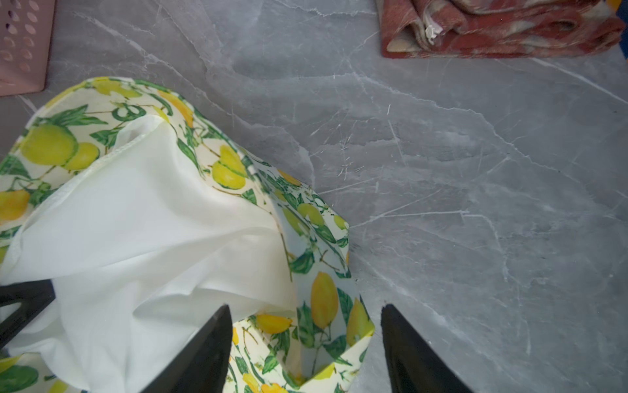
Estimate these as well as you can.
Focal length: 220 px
Prompt: Depth-wise, pixel (78, 43) or pixel (497, 364): which comes first?
A: pixel (78, 43)
B: pixel (497, 364)
Response: B

Prompt: Report the depth value at pixel (369, 377).
A: 7.8 in
B: 3.7 in
C: 5.3 in
Response: A

Prompt: How far away from the viewer does pixel (529, 253) sit?
A: 8.4 in
B: 4.1 in
C: 2.0 in
Response: A

Prompt: does pixel (468, 147) exceed 4 in in distance from the camera
A: No
B: Yes
Response: B

Prompt: How far back from the lens is pixel (322, 94)?
A: 2.4 in
B: 9.8 in
C: 4.9 in
D: 1.2 in
Response: B

